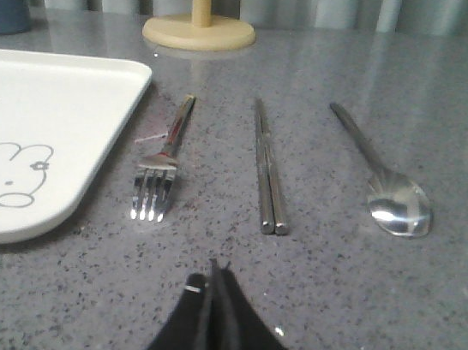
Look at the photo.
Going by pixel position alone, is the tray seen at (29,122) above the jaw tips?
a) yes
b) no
a)
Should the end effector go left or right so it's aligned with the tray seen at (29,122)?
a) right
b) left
b)
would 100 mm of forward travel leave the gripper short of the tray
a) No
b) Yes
b)
